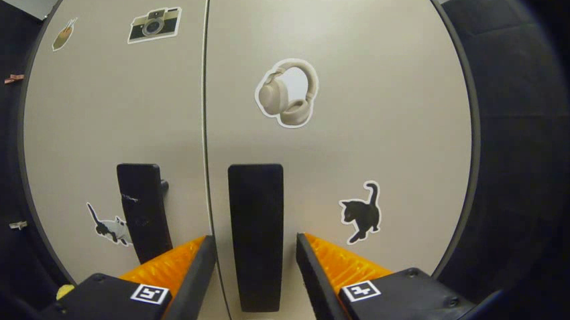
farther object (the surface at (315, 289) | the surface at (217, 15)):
The surface at (217, 15)
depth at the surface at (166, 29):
0.136 m
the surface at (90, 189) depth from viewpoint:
0.148 m
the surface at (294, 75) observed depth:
0.155 m
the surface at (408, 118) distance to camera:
0.169 m
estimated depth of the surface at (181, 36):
0.139 m
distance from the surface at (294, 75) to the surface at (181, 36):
0.107 m
